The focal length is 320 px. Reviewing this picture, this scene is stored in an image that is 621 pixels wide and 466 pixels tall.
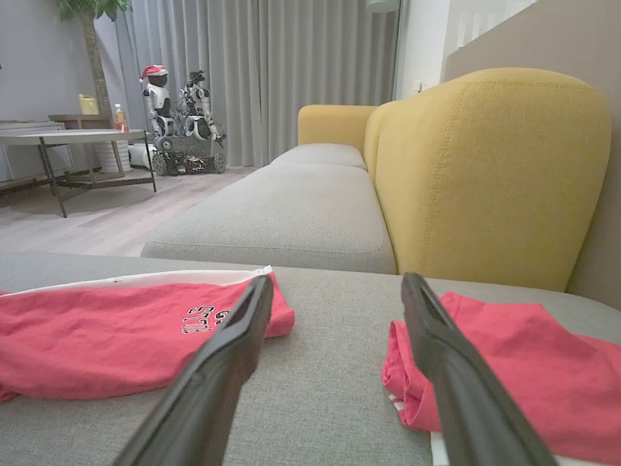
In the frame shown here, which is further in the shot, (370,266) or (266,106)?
(266,106)

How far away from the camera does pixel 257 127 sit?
382.2 cm

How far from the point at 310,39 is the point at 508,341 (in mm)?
3876

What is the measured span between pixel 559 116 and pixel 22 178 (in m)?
2.990

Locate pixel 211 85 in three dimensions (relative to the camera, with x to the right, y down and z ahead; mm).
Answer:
(-1087, -1625, 3734)

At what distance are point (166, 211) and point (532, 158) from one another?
6.638 ft

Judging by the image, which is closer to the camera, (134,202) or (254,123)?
(134,202)

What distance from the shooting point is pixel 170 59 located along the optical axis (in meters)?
3.696

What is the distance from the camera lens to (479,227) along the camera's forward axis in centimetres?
53.8

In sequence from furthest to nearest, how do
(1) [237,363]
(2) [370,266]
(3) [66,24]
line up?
(3) [66,24]
(2) [370,266]
(1) [237,363]

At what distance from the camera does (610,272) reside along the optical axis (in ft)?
1.605

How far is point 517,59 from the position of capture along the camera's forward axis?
903 millimetres

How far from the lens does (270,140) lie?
151.70 inches

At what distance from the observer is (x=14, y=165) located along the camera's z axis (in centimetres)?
224.0

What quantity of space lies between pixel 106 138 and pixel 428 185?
2.140m

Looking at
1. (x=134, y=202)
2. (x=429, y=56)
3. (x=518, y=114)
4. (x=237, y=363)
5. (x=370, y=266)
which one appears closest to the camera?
(x=237, y=363)

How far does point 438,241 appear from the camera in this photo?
1.868 feet

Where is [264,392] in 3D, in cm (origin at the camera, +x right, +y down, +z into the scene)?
(-3.7, 12.7, 24.7)

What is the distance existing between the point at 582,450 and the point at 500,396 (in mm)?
205

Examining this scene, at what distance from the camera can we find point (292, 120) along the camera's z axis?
376.0cm

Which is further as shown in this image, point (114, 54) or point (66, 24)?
point (114, 54)

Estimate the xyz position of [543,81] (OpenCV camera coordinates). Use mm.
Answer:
(366, -238, 486)

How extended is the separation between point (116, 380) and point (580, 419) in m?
0.330
